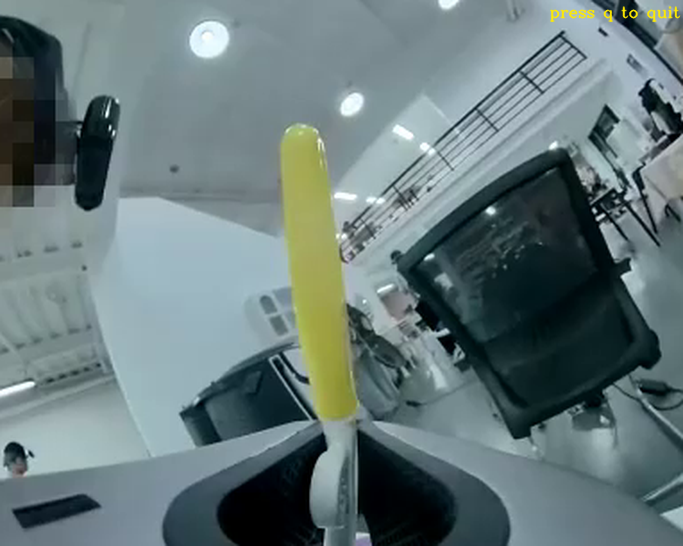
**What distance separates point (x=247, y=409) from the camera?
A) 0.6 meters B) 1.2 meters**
B

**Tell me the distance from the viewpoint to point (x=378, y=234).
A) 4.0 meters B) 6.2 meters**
B

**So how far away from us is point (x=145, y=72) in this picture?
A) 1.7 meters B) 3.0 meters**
B

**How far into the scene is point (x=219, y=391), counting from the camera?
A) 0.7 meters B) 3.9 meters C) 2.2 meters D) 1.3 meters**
D

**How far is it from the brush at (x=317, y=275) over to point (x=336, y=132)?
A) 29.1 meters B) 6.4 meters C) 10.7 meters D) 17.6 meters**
B

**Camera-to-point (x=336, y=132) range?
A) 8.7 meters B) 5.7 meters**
B

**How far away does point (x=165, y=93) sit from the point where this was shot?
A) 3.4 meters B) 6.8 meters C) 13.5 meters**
A

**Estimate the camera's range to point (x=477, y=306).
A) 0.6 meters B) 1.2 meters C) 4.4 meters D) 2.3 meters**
A

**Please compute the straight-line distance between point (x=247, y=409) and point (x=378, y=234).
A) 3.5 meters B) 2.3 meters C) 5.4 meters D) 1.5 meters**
C

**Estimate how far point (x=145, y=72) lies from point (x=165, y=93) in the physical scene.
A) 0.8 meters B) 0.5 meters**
B

